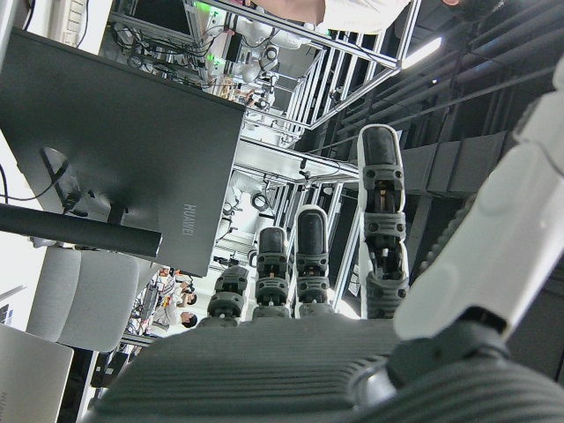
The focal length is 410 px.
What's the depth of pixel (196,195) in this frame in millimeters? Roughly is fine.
581 mm

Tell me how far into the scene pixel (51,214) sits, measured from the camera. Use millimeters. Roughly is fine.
581 mm

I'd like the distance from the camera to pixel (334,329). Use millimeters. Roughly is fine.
89 mm

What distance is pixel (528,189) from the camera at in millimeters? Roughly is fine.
72 mm

